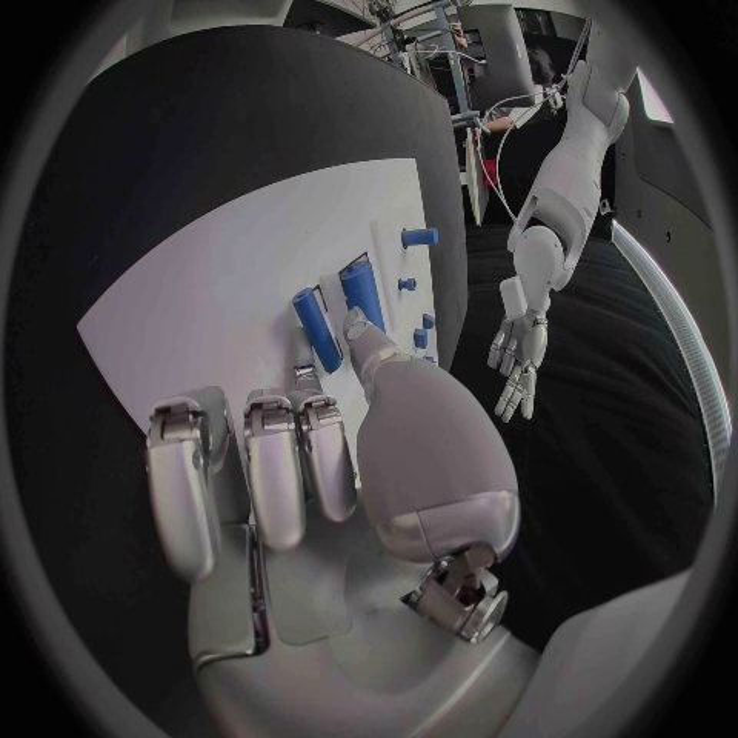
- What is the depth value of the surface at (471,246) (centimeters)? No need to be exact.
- 167 centimeters
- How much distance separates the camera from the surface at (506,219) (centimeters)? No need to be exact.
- 168 centimeters
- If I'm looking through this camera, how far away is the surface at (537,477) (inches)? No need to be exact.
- 22 inches
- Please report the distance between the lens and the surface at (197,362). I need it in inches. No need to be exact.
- 4 inches
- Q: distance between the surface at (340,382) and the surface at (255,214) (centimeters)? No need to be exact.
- 13 centimeters
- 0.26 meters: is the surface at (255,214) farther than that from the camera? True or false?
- False
